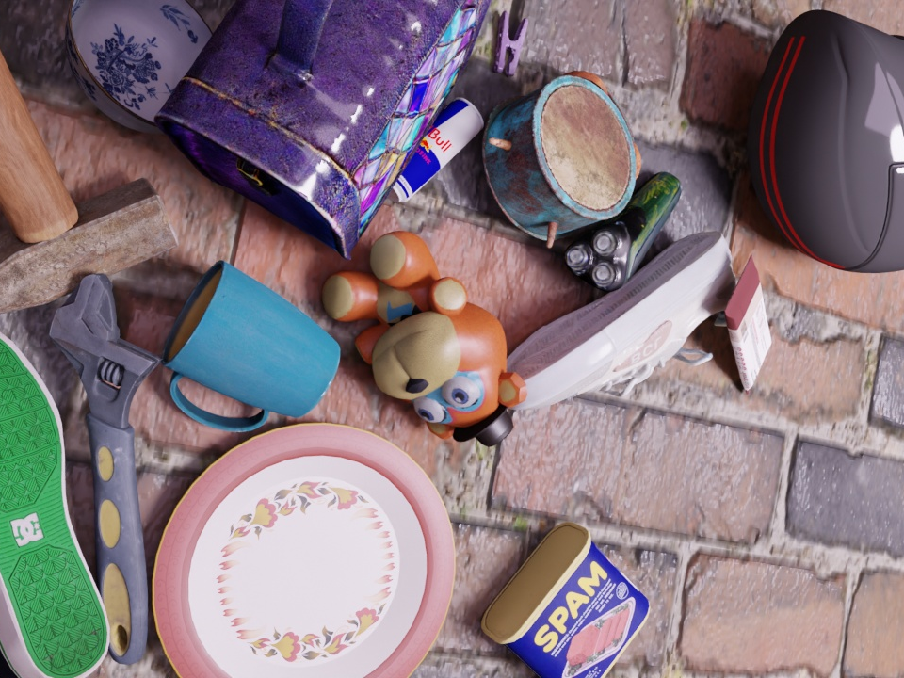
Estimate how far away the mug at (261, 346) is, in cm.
61.2
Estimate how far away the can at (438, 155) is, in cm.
67.6
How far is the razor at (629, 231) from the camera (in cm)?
72.1
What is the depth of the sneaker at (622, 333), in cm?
71.3
